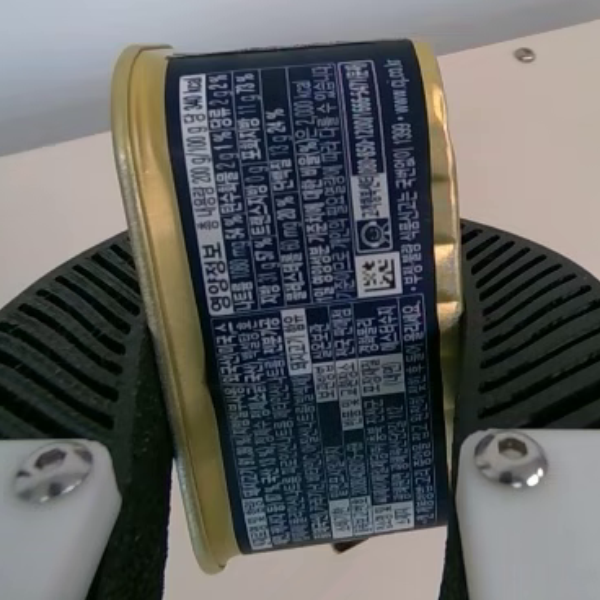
Along its longest axis, how long is the can?
Approximately 0.080 m.
Is the breadth of the can smaller than 0.02 m? Reply YES or NO.
NO.
Find the depth of the can.
Approximately 0.095 m.
